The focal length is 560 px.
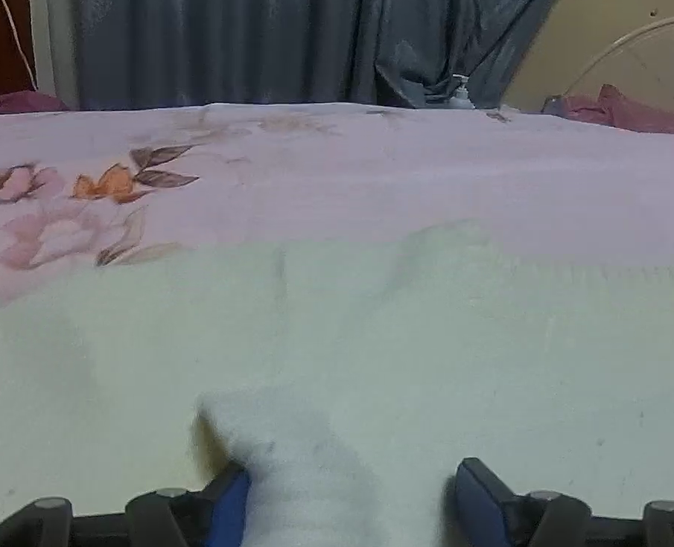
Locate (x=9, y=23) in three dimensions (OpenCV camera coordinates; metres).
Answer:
(-0.870, -0.695, 1.184)

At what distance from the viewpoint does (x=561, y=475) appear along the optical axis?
5.87 inches

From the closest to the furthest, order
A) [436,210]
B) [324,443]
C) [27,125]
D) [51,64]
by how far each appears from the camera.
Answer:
[324,443] → [436,210] → [27,125] → [51,64]

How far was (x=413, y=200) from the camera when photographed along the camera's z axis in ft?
0.93

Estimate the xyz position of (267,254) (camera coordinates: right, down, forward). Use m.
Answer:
(-0.029, -0.008, 0.234)

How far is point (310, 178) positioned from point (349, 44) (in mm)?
1189

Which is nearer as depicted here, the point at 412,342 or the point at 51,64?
the point at 412,342

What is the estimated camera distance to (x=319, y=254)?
236 millimetres

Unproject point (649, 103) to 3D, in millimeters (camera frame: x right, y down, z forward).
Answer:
(973, -568, 1499)

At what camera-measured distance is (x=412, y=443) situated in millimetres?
157

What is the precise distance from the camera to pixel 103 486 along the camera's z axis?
13.6 cm

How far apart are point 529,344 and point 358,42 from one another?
1312mm

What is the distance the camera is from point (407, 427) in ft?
0.53

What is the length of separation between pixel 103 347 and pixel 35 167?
165 mm

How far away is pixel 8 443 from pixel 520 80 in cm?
156.9

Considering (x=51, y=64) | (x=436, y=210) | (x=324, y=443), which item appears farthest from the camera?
(x=51, y=64)

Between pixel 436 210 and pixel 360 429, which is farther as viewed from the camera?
pixel 436 210

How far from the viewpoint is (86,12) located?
47.43 inches

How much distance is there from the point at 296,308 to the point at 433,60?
4.494ft

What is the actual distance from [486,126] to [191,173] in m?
0.23

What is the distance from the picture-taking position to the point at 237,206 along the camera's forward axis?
26.4cm

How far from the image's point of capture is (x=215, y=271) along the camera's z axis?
221 mm

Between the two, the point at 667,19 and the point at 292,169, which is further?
the point at 667,19
